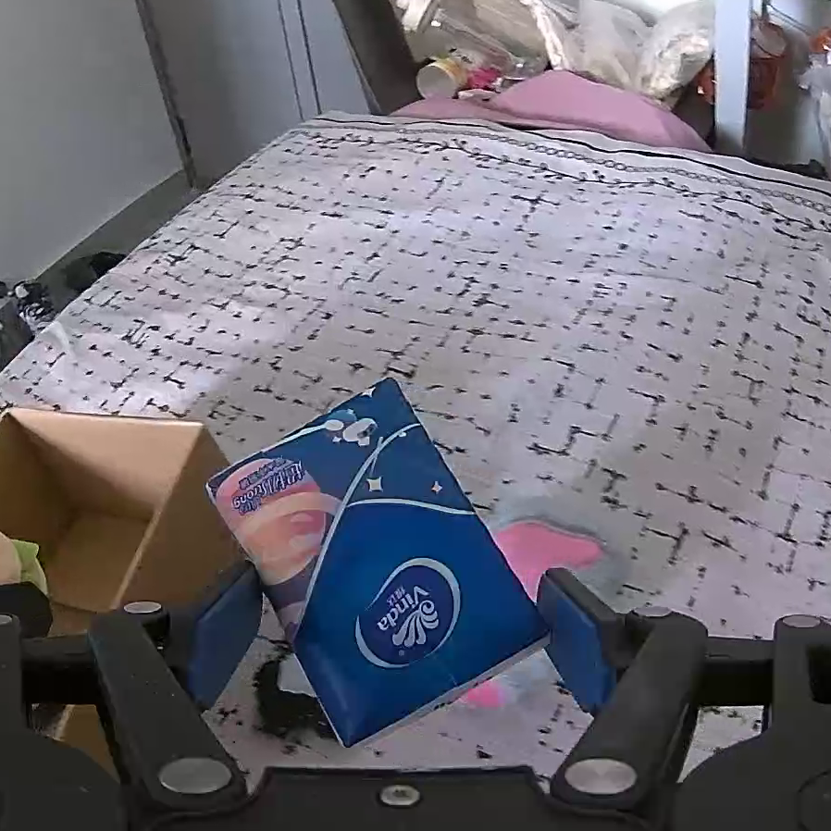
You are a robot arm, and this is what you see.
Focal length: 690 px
To group a napkin with the box at pixel column 119, row 516, which side of the photo, right or left, should it be placed on? Answer: left
Dragging the box at pixel column 119, row 516 to the right in the image: away from the centre or toward the centre? Answer: toward the centre
